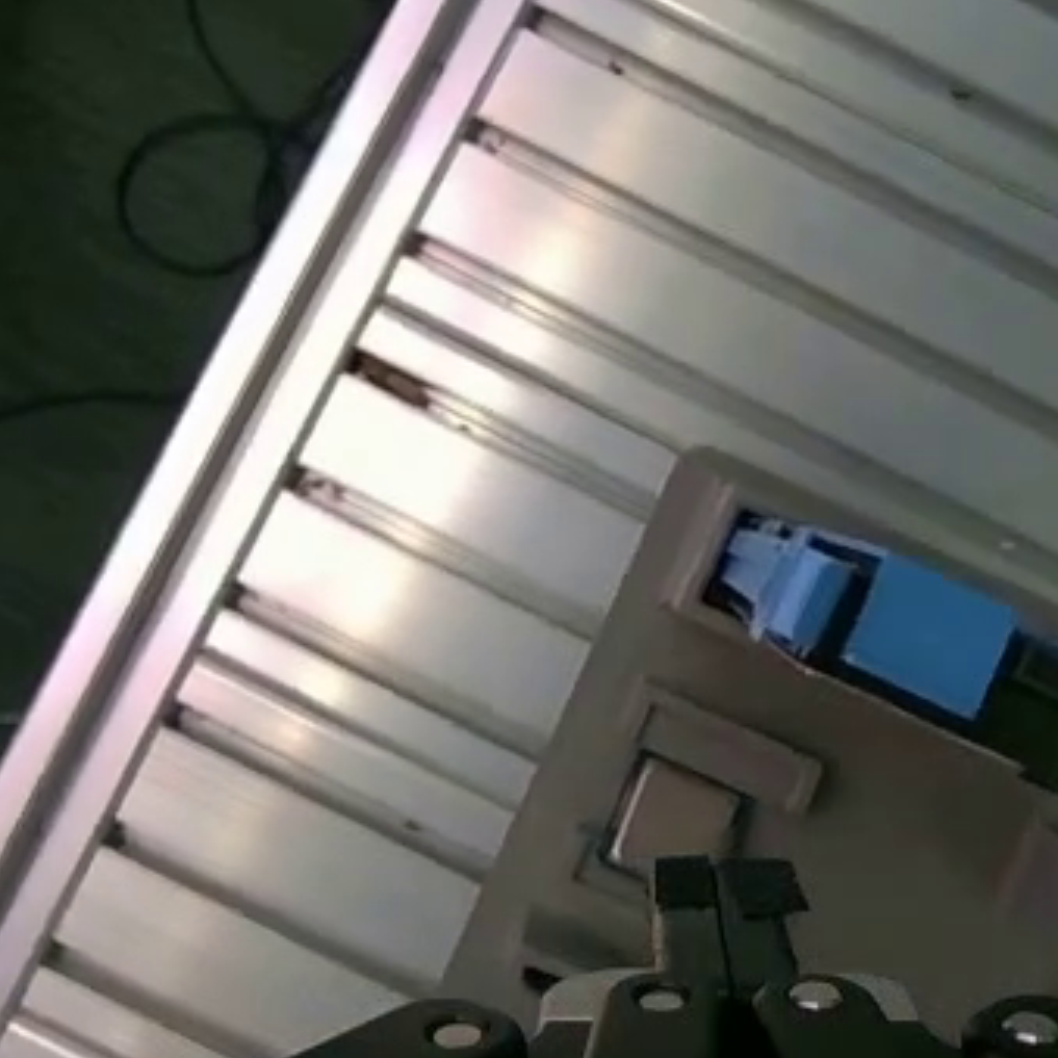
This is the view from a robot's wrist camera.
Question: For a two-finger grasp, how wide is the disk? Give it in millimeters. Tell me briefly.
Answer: The real-world width of the disk is close to 27 mm.

